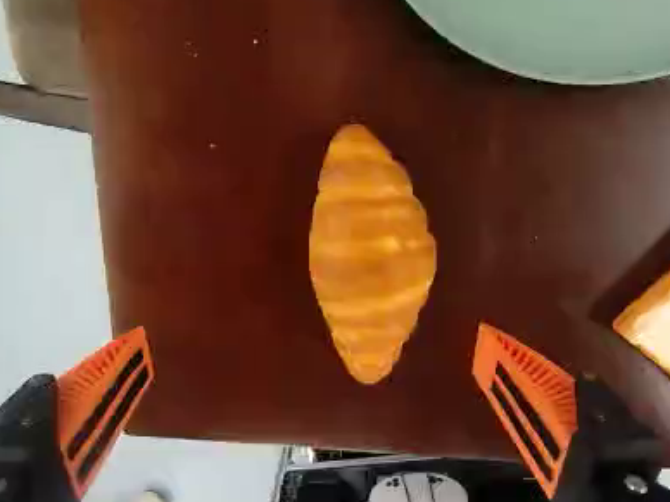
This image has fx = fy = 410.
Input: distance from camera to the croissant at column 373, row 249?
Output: about 7.9 inches
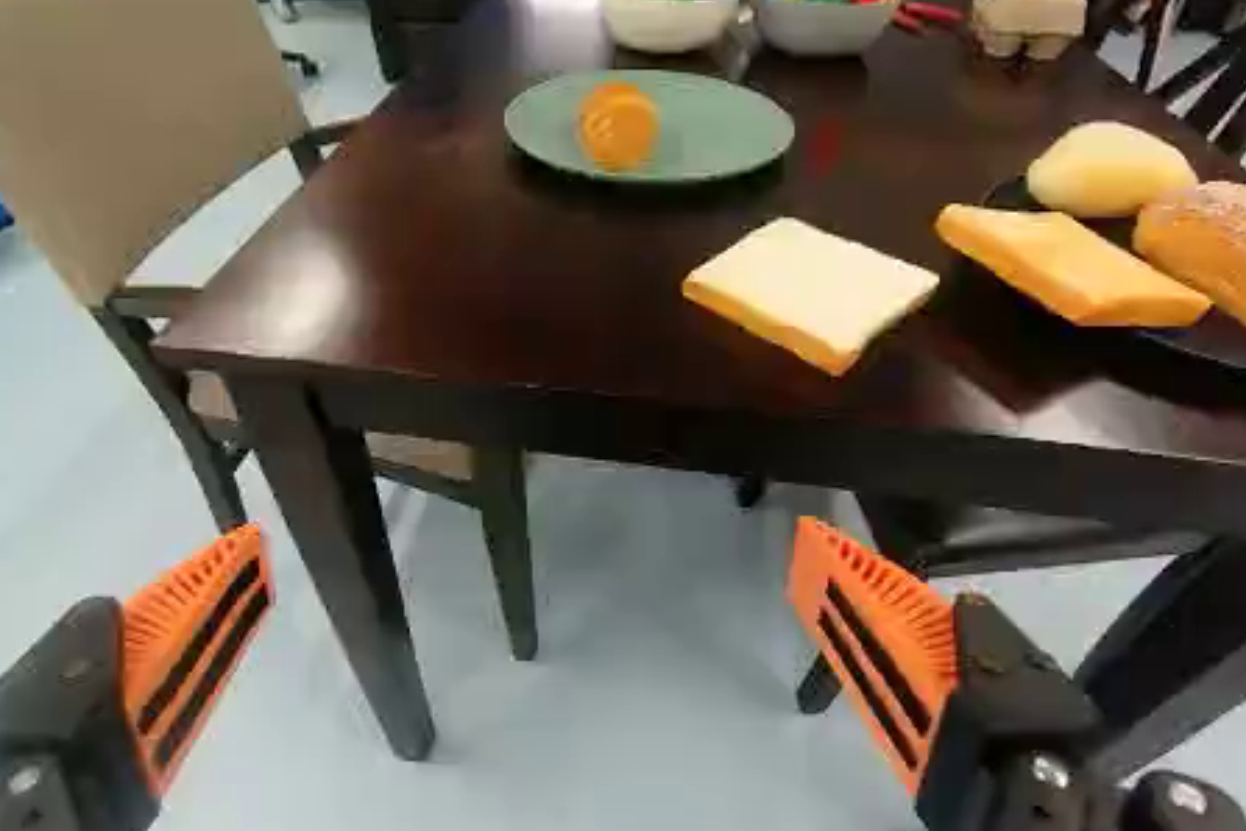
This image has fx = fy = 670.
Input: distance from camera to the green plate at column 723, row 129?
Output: about 23.4 inches
